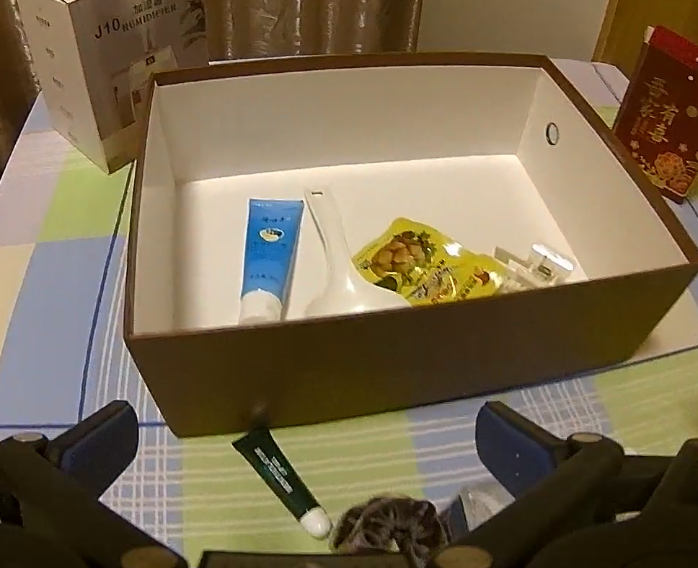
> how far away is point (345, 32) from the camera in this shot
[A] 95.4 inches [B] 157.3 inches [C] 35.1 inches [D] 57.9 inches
[D]
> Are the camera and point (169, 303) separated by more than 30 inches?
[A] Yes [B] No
[B]
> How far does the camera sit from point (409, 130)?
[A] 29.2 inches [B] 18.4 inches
[B]
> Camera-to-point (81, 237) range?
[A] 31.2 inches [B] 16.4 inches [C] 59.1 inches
[B]
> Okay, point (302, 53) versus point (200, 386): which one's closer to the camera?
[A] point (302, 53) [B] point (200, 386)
[B]
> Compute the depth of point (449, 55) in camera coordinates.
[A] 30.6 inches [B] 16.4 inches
[B]
